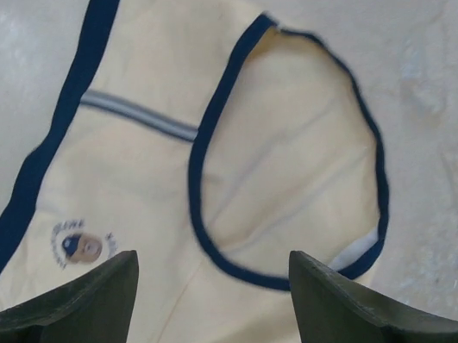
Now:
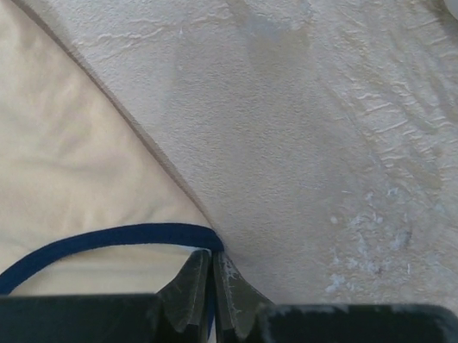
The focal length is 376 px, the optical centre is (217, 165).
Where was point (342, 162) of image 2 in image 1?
[436, 202]
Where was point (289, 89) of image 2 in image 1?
[419, 147]
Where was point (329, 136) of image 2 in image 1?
[433, 183]
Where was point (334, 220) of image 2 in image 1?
[420, 238]
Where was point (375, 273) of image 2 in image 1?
[434, 282]
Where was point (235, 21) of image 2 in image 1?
[401, 97]
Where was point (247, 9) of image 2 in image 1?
[411, 91]
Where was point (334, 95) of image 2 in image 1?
[444, 158]
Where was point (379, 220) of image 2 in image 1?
[447, 246]
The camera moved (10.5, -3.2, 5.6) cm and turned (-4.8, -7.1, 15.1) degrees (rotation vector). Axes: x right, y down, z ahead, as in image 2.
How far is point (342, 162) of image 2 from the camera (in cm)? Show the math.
In image 1: (436, 202)
Lens distortion: small
Without the rotation = (436, 202) rotated by (4.8, 7.1, -15.1) degrees = (502, 103)
Disparity in x = 502 - 342 = 160 px
Pixels from centre = 502 - 217 = 285 px
Depth = (focal length * move right - pixels from centre * move ahead) / disparity = (376 * 10.5 - 285 * 5.6) / 160 = (3948 - 1596) / 160 = 2352 / 160 = 14.7 cm
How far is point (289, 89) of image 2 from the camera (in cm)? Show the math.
In image 1: (419, 147)
Lens distortion: small
Without the rotation = (419, 147) rotated by (4.8, 7.1, -15.1) degrees = (469, 49)
Disparity in x = 469 - 289 = 180 px
Pixels from centre = 469 - 217 = 252 px
Depth = (focal length * move right - pixels from centre * move ahead) / disparity = (376 * 10.5 - 252 * 5.6) / 180 = (3948 - 1411.2) / 180 = 2536.8 / 180 = 14.1 cm
